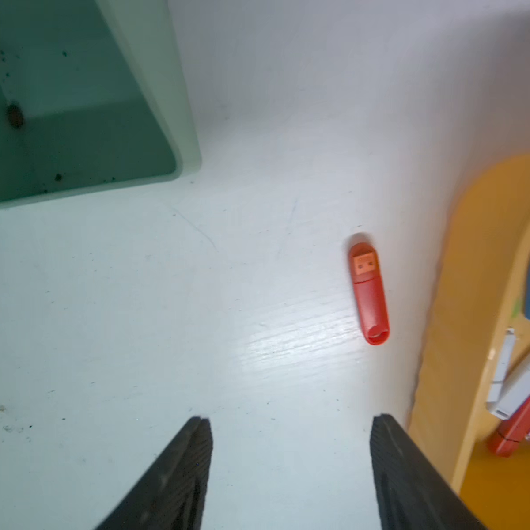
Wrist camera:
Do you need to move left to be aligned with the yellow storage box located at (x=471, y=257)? no
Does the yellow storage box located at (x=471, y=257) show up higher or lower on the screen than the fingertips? higher
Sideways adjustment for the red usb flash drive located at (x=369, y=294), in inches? right by 1.8 inches
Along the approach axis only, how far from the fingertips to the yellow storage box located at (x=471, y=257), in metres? 0.072 metres
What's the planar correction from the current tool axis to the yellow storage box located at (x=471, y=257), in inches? right by 3.5 inches, then up by 0.9 inches
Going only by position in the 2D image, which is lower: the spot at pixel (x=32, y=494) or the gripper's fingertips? the spot at pixel (x=32, y=494)
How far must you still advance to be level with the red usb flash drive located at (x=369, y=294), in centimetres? 8.9 centimetres
